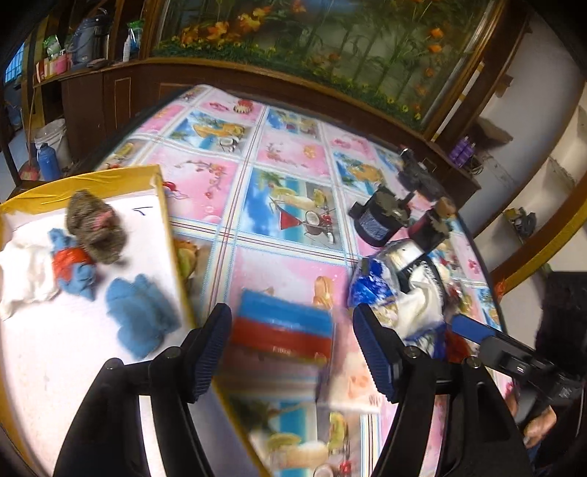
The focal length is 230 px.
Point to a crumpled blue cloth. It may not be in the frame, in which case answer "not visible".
(141, 315)

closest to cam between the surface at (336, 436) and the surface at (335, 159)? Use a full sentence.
Of the surface at (336, 436) and the surface at (335, 159), the one in front from the camera's view is the surface at (336, 436).

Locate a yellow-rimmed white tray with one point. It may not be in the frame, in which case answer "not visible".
(158, 192)

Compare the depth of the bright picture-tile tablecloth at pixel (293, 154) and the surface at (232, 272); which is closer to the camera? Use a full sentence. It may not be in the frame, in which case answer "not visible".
In the depth comparison of the bright picture-tile tablecloth at pixel (293, 154) and the surface at (232, 272), the closer one is the surface at (232, 272).

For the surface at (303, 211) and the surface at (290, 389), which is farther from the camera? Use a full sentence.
Between the surface at (303, 211) and the surface at (290, 389), the object deeper in the scene is the surface at (303, 211).

